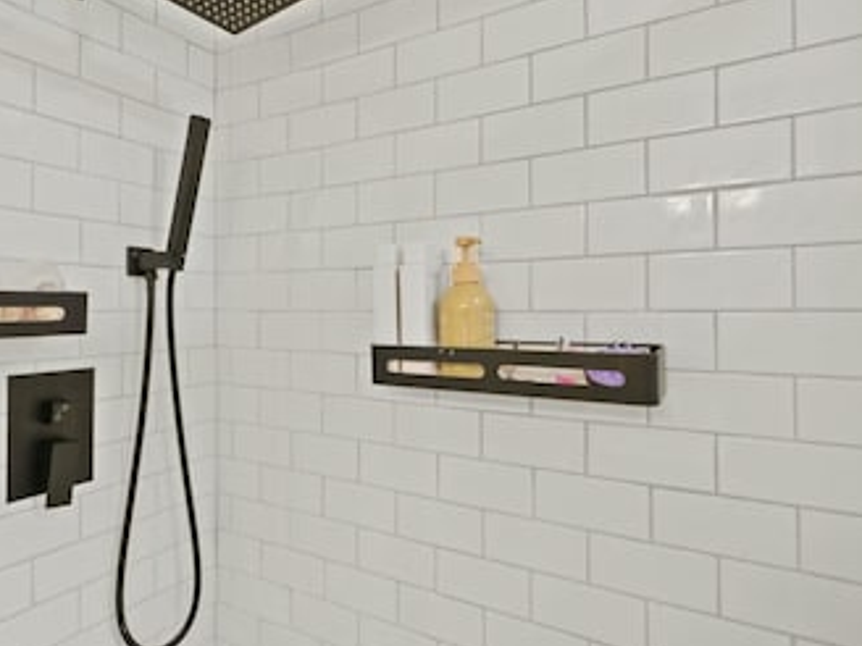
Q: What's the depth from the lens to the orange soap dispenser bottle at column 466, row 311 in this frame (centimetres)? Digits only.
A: 103.1
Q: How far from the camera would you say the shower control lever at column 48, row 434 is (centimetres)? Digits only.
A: 107.6
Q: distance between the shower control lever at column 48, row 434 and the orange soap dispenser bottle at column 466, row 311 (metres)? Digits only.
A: 0.554
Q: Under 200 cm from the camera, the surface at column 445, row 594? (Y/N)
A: Y
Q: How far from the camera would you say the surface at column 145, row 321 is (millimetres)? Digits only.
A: 1209
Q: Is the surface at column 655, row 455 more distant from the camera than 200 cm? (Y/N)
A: N
